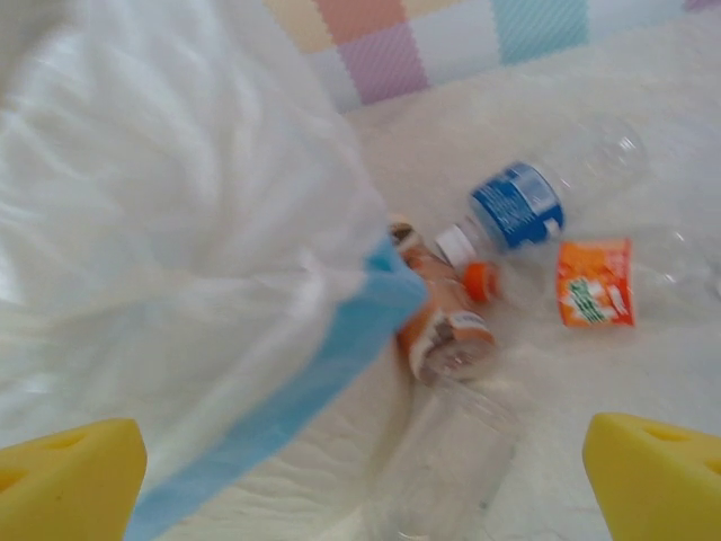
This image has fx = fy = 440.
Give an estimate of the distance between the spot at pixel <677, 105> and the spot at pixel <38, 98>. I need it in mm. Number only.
460
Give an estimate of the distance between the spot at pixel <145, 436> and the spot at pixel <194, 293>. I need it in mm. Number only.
42
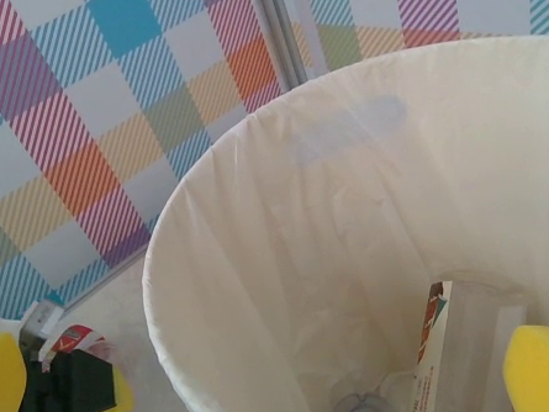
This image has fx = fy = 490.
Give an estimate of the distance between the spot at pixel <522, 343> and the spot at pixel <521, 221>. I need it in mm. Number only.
279
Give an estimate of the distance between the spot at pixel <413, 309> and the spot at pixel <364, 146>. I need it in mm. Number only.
154
